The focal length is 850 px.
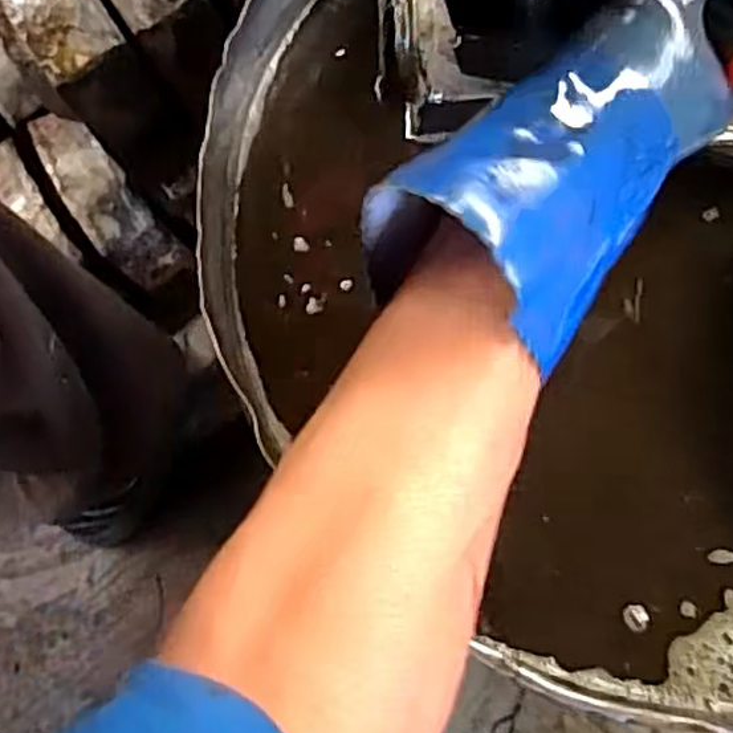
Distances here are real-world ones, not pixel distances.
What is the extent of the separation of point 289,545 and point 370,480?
32 mm

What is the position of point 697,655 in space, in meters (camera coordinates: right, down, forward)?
(0.165, 0.143, 0.428)

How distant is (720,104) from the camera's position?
33.5cm

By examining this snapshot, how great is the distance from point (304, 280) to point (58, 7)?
27.7 cm

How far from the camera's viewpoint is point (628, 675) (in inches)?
16.97

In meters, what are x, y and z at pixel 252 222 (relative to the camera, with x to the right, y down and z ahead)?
(-0.070, -0.090, 0.525)

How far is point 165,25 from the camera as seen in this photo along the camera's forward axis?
1.941ft

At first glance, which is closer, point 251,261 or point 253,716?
point 253,716

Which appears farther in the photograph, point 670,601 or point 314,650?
point 670,601

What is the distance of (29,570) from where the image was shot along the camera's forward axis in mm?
839

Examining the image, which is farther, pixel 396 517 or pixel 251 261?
pixel 251 261

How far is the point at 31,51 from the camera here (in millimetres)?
587

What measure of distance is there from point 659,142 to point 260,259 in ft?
0.89

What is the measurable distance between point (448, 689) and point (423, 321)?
119 mm

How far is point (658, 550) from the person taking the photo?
445 mm

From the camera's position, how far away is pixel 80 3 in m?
0.59

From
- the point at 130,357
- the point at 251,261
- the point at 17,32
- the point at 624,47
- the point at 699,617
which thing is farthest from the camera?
the point at 130,357

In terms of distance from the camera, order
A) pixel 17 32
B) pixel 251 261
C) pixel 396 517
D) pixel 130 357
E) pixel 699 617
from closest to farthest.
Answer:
pixel 396 517 < pixel 699 617 < pixel 251 261 < pixel 17 32 < pixel 130 357

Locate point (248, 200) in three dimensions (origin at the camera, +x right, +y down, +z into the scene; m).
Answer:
(-0.074, -0.105, 0.531)

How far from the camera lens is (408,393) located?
11.26 inches

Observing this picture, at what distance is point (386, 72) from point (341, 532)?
354 mm

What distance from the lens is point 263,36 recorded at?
52.8 centimetres

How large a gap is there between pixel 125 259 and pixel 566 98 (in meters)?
0.56
